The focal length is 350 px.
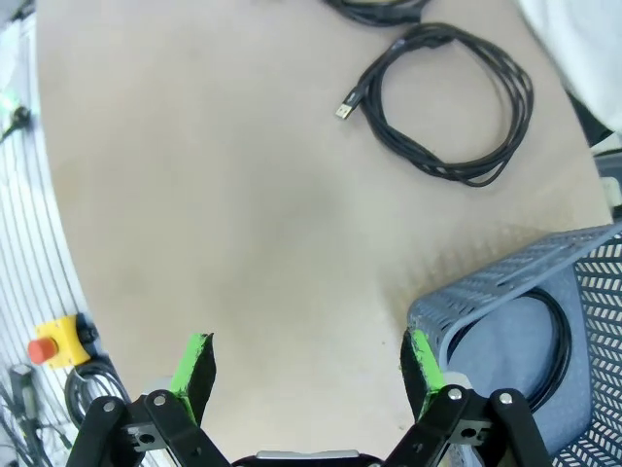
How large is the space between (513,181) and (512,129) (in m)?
0.053

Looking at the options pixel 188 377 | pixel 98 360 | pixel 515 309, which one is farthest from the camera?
pixel 98 360

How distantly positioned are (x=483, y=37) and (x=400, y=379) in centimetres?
37.9

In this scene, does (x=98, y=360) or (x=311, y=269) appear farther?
(x=98, y=360)

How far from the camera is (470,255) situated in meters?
0.317

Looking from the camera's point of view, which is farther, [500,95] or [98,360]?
[98,360]

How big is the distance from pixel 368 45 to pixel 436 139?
0.119 m

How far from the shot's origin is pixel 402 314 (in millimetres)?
319

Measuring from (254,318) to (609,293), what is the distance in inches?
14.10

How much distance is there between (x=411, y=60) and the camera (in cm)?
31.7

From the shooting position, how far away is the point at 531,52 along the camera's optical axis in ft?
1.027

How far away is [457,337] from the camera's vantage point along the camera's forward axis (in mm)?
295

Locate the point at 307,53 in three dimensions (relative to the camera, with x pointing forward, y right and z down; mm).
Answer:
(319, -3, -188)

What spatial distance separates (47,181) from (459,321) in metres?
0.621

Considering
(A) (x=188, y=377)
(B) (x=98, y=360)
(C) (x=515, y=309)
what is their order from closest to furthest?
(A) (x=188, y=377) → (C) (x=515, y=309) → (B) (x=98, y=360)

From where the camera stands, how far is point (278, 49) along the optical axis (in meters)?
0.319

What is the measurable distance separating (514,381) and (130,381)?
1.358ft

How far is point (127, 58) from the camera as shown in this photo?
1.054 ft

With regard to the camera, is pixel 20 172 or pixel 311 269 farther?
pixel 20 172

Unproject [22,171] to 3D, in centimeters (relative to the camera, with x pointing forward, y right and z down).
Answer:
(47.1, -51.7, -12.4)

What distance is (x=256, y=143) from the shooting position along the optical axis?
0.320 meters

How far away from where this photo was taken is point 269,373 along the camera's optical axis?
1.056ft

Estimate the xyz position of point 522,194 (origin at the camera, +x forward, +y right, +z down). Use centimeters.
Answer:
(31.5, 21.8, -4.8)
